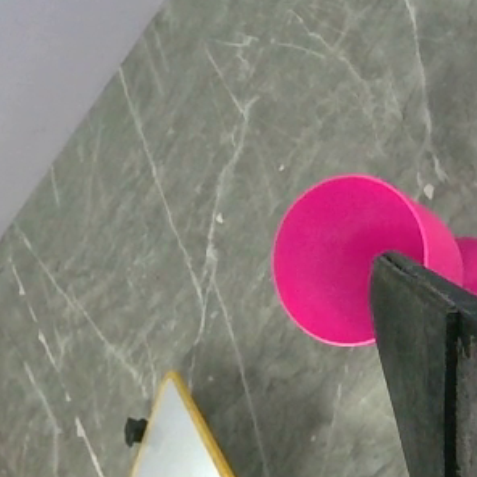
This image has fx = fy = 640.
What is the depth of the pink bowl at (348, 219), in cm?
31.8
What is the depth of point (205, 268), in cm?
57.7
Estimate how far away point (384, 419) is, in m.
0.44
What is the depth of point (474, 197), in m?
0.43
